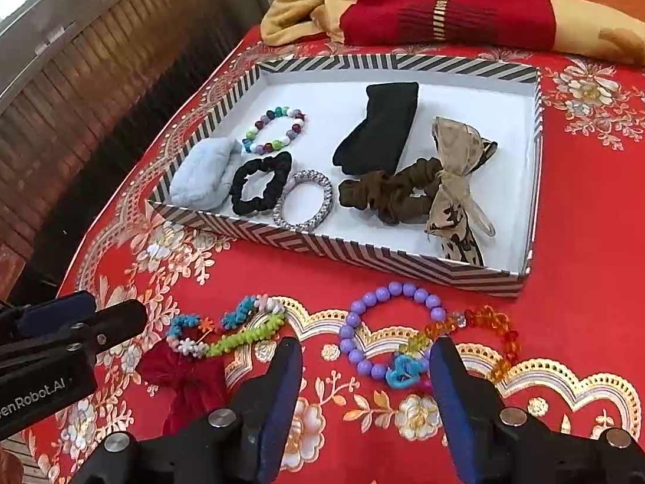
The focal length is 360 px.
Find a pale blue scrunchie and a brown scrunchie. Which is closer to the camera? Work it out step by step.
Pale blue scrunchie: at (201, 184), depth ≈ 29.8 cm
Brown scrunchie: at (378, 192), depth ≈ 25.2 cm
Depths: 25.2 < 29.8
Closer to the camera: brown scrunchie
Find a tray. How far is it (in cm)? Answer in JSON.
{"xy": [492, 96], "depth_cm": 32.3}
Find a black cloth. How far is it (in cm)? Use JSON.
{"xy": [378, 141], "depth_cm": 28.3}
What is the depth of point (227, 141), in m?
0.327
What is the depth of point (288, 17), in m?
0.477
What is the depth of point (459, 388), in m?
0.091
